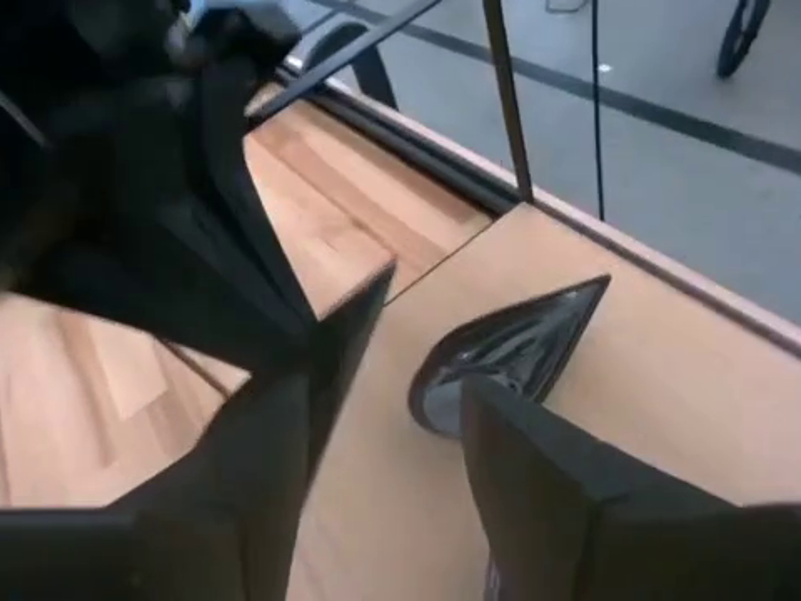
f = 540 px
Verify: TCP axis passes within 3 cm of the teardrop plate at pixel (509,354).
Options: No | Yes
-> No
how far till the fingertips are even with the teardrop plate at pixel (509,354)
Options: 12 cm | 23 cm | 85 cm | 44 cm
-> 12 cm
